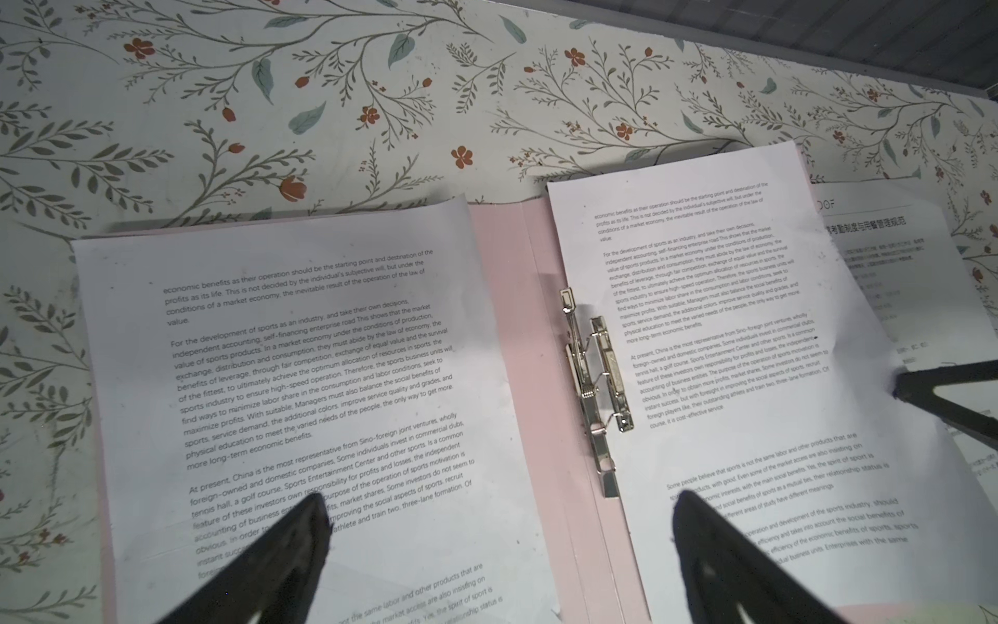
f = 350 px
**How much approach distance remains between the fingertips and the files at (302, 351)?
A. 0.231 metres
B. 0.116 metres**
B.

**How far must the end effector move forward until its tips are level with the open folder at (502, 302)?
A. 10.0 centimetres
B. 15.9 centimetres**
B.

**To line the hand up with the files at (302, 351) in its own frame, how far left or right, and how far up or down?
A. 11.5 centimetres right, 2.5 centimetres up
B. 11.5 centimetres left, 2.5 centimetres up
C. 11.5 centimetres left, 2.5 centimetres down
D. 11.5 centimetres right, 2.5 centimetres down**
C.

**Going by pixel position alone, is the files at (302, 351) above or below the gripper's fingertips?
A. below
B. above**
B.

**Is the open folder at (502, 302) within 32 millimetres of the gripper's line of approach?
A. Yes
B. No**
A.

